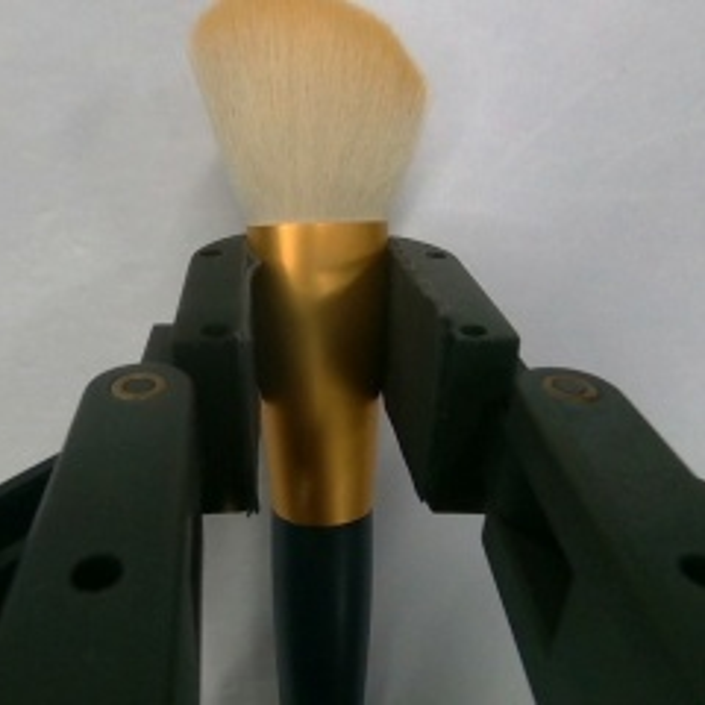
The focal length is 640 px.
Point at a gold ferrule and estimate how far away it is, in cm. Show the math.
Location: (318, 295)
Edges: (317, 224), (317, 524)
Apparent span = 524 - 224 = 300 px
Physical span ≈ 4.8 cm
Depth = focal length × physical span / apparent span = 640 × 4.8 / 300 = 10.2 cm
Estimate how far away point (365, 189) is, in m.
0.101
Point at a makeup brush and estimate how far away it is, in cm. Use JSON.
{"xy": [309, 77], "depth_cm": 9.5}
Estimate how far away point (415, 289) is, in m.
0.094
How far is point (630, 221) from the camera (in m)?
0.127
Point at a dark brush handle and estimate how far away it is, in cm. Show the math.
Location: (321, 553)
Edges: (274, 609), (368, 609)
Apparent span = 368 - 274 = 94 px
Physical span ≈ 1.7 cm
Depth = focal length × physical span / apparent span = 640 × 1.7 / 94 = 11.6 cm
